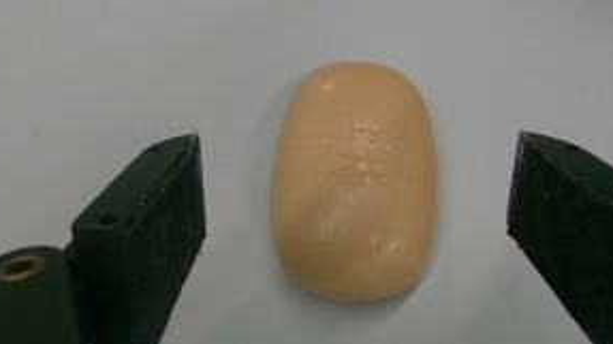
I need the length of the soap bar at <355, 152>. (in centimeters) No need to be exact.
approx. 9 cm
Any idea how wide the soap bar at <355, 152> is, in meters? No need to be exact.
approx. 0.05 m
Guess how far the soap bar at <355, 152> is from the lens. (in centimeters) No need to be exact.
approx. 16 cm
